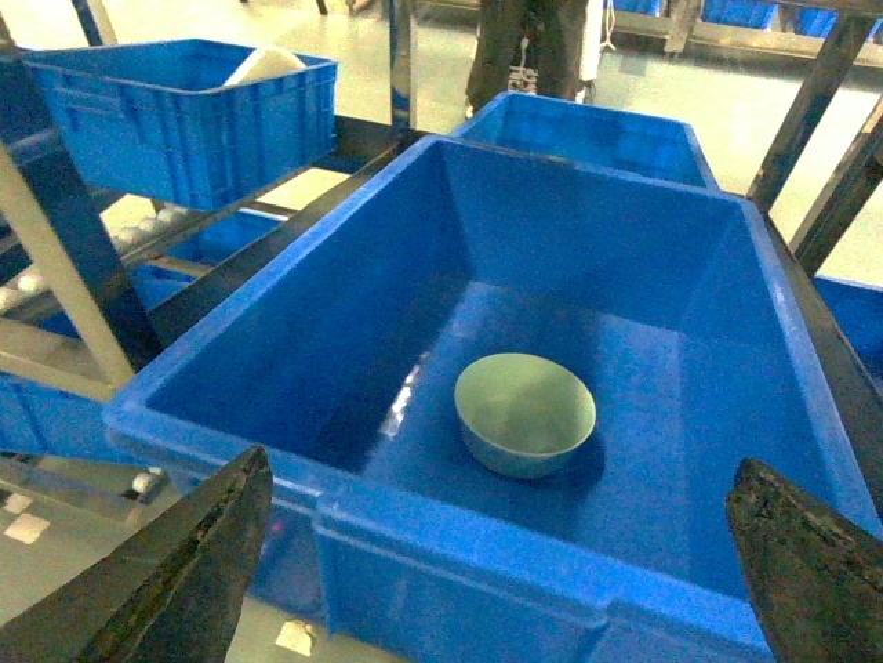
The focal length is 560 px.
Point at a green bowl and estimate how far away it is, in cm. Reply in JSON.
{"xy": [524, 412], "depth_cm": 52.5}
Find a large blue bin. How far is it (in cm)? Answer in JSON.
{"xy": [455, 560], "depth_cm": 20.4}
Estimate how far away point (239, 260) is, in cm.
63.5
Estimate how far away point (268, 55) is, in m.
0.936
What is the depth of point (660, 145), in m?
0.947
